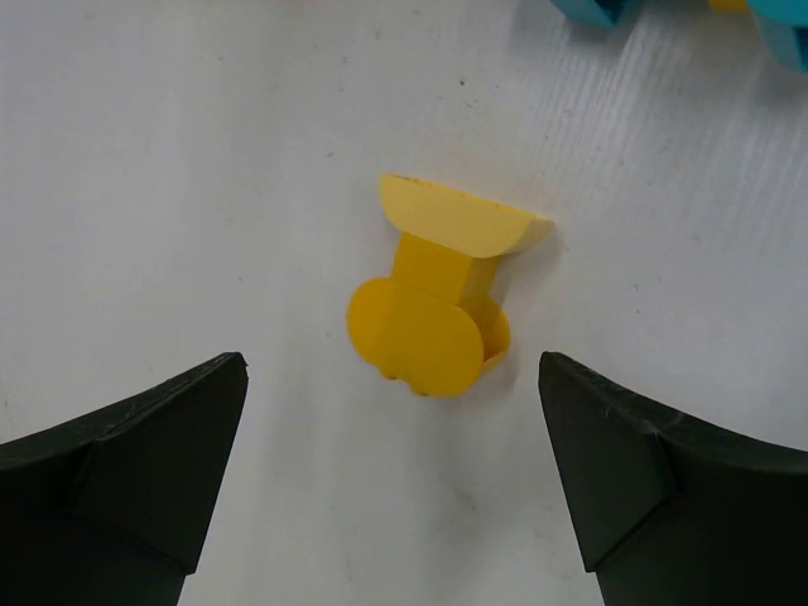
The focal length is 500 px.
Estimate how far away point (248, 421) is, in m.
0.296
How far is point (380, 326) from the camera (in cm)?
19.9
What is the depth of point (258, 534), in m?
0.307
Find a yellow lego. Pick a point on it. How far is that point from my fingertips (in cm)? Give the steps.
Where the fingertips would meet: at (388, 363), depth ≈ 14.9 cm
Yellow lego: at (436, 309), depth ≈ 18.4 cm
Forward = object depth - fingertip depth = 18.4 - 14.9 = 3.5 cm
Right of the fingertips ≈ 1.6 cm
Down from the fingertips ≈ -1.6 cm
Distance = sqrt(forward^2 + right^2 + down^2) = sqrt(3.5^2 + 1.6^2 + (-1.6)^2) = 4.2 cm
